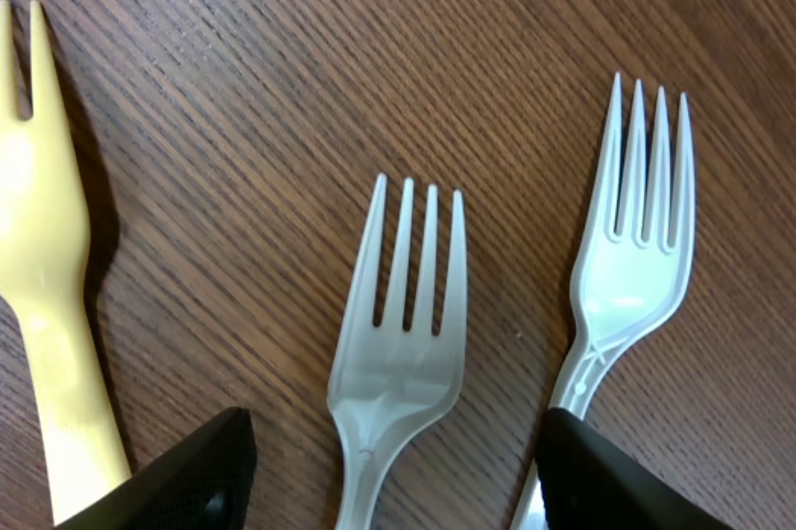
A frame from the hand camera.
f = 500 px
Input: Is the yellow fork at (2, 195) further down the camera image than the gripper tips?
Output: No
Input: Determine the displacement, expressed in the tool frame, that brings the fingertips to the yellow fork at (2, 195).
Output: 2.8 inches left, then 1.7 inches up, then 0.5 inches forward
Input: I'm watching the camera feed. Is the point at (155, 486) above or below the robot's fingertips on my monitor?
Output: Below
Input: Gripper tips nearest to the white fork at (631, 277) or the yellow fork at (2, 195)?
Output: The white fork
